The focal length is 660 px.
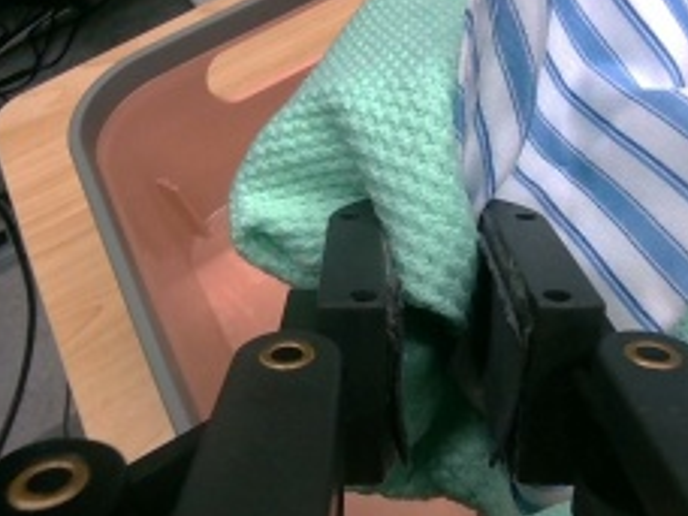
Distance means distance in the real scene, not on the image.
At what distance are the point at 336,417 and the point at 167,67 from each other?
8.96 inches

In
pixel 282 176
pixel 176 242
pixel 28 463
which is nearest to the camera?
pixel 28 463

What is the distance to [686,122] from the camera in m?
0.10

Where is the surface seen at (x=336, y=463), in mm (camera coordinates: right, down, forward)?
(-1, 20, 64)

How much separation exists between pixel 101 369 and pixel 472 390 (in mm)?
228

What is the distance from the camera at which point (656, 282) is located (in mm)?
105

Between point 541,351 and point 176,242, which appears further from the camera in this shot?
point 176,242

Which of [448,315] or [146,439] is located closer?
[448,315]

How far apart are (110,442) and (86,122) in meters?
0.13

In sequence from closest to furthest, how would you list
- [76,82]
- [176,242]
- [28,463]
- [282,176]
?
[28,463] < [282,176] < [176,242] < [76,82]

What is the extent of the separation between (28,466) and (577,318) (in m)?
0.06

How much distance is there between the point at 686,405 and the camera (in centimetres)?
6.5

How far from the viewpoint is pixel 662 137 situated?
0.344ft

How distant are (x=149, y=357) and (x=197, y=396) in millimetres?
17

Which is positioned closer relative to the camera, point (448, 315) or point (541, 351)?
point (541, 351)

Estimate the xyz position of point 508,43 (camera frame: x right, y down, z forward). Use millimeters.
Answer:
(30, -38, 116)

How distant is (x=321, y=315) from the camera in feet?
0.27

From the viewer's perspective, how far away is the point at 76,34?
5.486 ft

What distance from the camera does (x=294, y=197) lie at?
11.7 cm

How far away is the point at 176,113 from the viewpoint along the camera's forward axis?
275mm

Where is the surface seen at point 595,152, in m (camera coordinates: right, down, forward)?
(0.045, -0.019, 0.114)

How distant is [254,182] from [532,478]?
0.07m

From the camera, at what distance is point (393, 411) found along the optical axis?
8.7cm
